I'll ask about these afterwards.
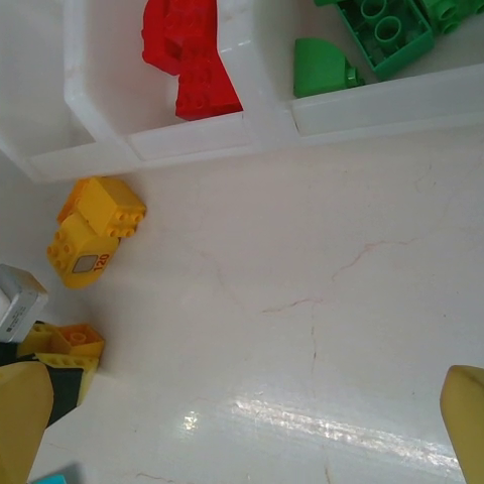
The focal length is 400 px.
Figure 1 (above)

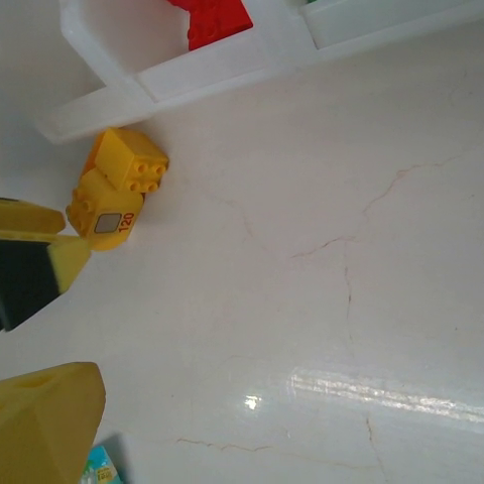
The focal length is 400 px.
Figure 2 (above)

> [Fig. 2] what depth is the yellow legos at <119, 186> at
It's roughly 28.6 cm from the lens.
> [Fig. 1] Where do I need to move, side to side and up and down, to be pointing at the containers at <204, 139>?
It needs 2.6 cm to the left and 1.8 cm up.
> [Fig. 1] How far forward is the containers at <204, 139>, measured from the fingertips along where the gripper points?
About 17.9 cm along the axis.
